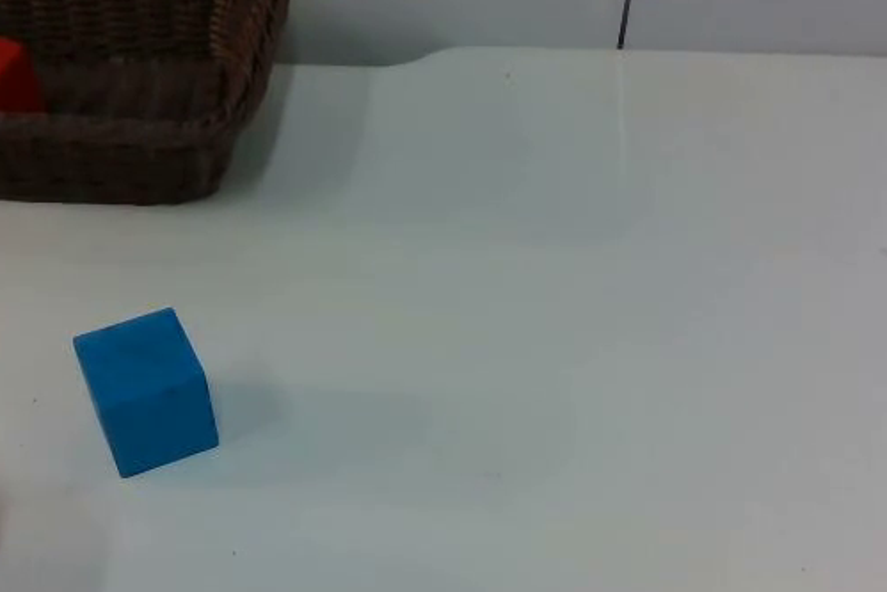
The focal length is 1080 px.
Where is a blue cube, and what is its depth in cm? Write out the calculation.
Position in the image: (143, 370)
Edges: (127, 323), (173, 461)
Apparent span = sqrt((173 - 127)**2 + (461 - 323)**2) = 145 px
True span ~ 6.7 cm
Depth = focal length * true span / apparent span = 1080 * 6.7 / 145 = 49.9 cm
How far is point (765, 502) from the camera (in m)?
0.480
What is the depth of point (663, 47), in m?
0.724
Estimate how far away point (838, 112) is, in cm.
67.1
